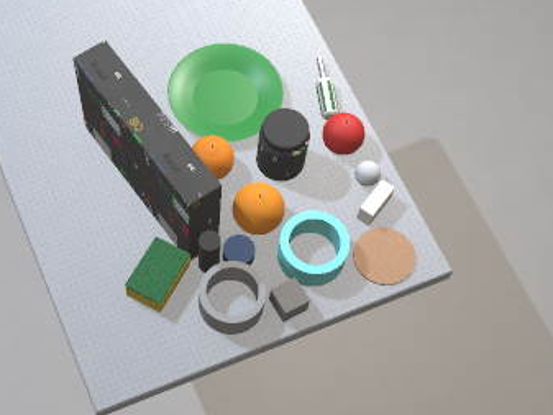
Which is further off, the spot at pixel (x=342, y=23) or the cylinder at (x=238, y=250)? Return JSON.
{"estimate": "spot at pixel (x=342, y=23)"}
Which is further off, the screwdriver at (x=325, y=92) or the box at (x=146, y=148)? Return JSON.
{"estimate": "screwdriver"}
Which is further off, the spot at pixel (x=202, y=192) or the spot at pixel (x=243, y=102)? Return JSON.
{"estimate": "spot at pixel (x=243, y=102)"}
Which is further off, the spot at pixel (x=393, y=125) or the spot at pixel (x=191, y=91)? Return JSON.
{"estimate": "spot at pixel (x=393, y=125)"}
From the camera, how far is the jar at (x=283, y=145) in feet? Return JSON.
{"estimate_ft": 4.8}
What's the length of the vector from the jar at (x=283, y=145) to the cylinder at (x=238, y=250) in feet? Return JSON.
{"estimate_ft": 0.5}
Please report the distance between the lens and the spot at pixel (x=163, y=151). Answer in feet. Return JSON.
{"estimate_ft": 4.4}
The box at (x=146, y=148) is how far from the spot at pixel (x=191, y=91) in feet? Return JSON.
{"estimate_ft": 0.9}
